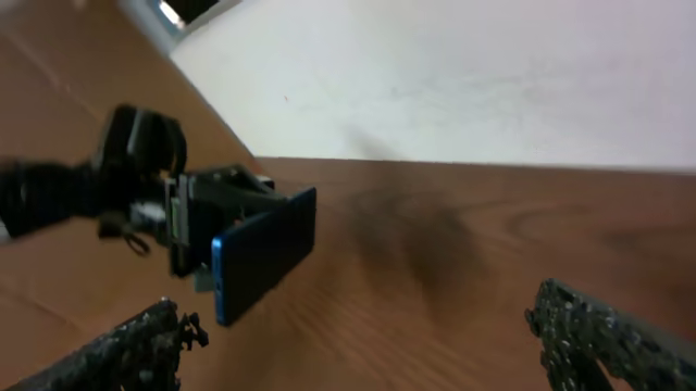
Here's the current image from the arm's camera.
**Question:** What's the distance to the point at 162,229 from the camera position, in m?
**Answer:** It's about 0.327 meters away.

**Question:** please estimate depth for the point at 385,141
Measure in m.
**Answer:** That's 0.643 meters.

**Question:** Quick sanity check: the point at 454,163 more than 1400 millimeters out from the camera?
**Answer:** no

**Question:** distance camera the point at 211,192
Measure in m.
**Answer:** It's 0.299 meters away.

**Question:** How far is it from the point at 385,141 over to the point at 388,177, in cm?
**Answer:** 6.6 centimeters

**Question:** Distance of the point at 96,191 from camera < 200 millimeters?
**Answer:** no

